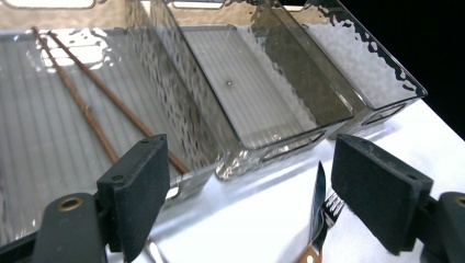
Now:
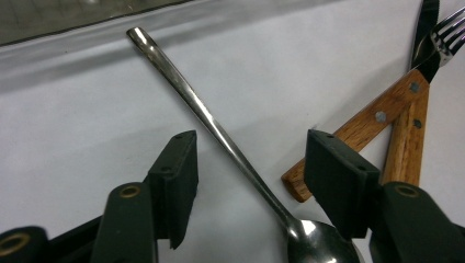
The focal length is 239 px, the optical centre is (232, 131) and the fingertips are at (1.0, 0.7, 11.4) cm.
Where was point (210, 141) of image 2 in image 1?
out of view
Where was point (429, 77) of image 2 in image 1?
[320, 244]
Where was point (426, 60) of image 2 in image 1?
[318, 234]
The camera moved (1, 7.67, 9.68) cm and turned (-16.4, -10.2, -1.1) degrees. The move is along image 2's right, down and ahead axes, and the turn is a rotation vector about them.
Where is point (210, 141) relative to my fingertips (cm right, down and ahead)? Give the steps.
Same point in image 1: out of view, so can't triangulate
Depth by eye: about 12.3 cm
Right of the camera = (x - centre x) * depth / focal length = (210 - 232) * 12.3 / 239 = -1.1 cm
Down from the camera = (y - centre y) * depth / focal length = (141 - 131) * 12.3 / 239 = 0.5 cm
From the fingertips = (right, down, depth) - fingertips = (-1.1, 0.5, 12.3) - (1.0, 0.7, 11.4) = (-2.1, -0.2, 0.9) cm
Would closing now pinch that exact spot? maybe
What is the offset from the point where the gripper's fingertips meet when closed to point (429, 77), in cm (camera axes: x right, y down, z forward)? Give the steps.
Same point in image 1: (320, 244)
Lens distortion: small
Corrected for the turn = (320, 244) rotated by (16.4, 10.2, 1.1) degrees = (360, 176)
Parallax in y = 176 - 77 = 99 px
Pixels from centre = 176 - 131 = 45 px
Depth = (focal length * move down - pixels from centre * move ahead) / parallax = (239 * 7.67 - 45 * 9.68) / 99 = (1833.13 - 435.6) / 99 = 1397.53 / 99 = 14.1 cm
Right of the camera: about 11.8 cm
Down from the camera: about -3.2 cm
From the fingertips = (right, down, depth) - fingertips = (11.8, -3.2, 14.1) - (1.0, 0.7, 11.4) = (10.8, -3.9, 2.7) cm
Would closing now pinch that exact spot? no
